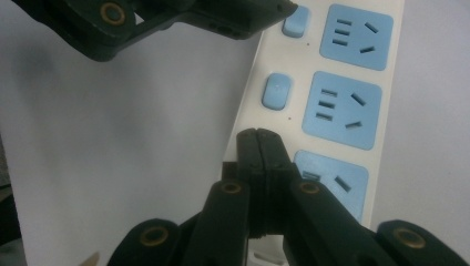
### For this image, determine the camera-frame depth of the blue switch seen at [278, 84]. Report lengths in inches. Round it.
5 in

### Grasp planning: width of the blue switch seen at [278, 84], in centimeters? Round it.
1 cm

